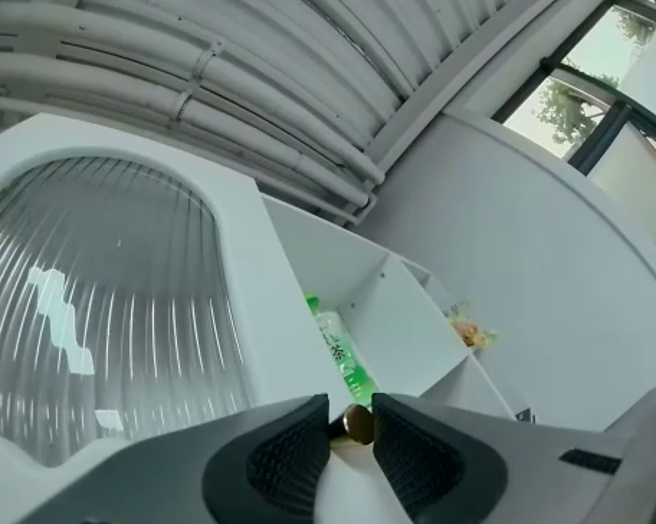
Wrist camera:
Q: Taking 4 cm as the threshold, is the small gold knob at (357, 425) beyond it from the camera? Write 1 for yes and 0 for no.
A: 1
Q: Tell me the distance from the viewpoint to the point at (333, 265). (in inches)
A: I'd say 19.6 in.
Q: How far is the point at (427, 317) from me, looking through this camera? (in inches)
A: About 18.1 in.
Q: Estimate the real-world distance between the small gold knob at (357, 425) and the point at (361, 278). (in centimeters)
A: roughly 50.8 cm
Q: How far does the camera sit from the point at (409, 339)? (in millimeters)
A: Looks like 477 mm.
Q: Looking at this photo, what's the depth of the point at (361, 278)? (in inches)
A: Maybe 23.1 in.
